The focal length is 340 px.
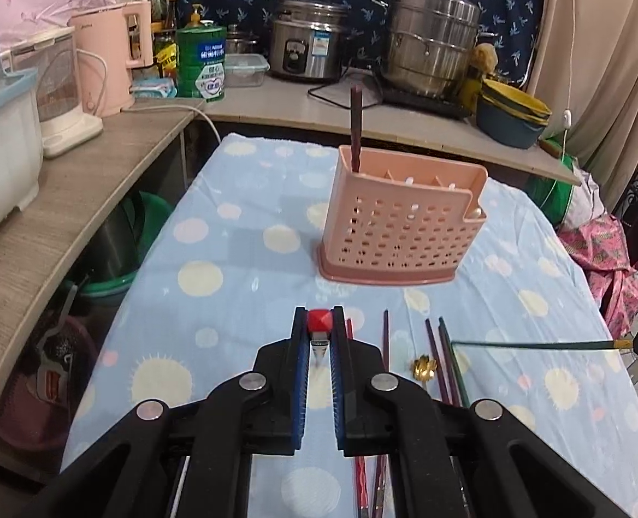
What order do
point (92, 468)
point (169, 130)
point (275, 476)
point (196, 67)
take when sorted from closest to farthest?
point (92, 468), point (275, 476), point (169, 130), point (196, 67)

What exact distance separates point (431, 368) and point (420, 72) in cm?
80.5

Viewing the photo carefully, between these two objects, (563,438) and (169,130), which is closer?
(563,438)

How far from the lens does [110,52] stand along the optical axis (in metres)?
0.488

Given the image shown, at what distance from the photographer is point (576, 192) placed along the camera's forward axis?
0.875 meters

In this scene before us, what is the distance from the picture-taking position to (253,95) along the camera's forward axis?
31.21 inches

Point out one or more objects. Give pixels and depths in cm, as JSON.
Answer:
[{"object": "pink holder", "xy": [400, 224], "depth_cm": 34.3}, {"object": "gold spoon", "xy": [425, 366], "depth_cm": 32.1}, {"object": "green chopstick", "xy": [531, 344], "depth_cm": 36.2}, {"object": "desk", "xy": [236, 257], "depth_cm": 40.0}, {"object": "red chopstick", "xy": [319, 321], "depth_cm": 11.5}]

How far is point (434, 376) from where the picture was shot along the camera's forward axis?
0.324 m

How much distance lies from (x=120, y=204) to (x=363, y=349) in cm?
70.7

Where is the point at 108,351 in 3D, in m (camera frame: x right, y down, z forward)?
(-0.211, 0.098, 0.284)

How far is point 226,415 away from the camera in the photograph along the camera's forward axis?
6.6 centimetres

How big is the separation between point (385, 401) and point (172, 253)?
0.374 metres

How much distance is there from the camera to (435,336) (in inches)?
14.24

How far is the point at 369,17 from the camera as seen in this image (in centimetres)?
97.9

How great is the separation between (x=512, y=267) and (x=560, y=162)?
2.172 ft

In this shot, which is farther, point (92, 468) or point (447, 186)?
point (447, 186)

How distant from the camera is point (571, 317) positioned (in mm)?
403

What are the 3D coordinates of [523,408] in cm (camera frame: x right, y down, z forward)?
(22.5, 17.2, 29.8)
